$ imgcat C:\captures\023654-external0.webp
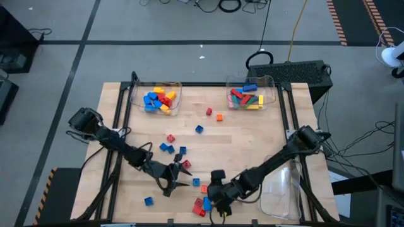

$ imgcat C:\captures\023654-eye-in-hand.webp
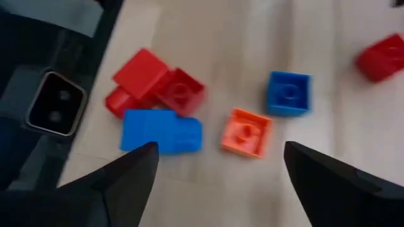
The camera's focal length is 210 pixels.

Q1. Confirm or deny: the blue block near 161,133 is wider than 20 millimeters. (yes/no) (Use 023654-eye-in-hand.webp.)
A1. Yes.

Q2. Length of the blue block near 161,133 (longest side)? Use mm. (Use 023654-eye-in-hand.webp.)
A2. 60

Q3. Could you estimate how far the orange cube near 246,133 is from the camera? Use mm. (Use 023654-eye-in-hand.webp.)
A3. 160

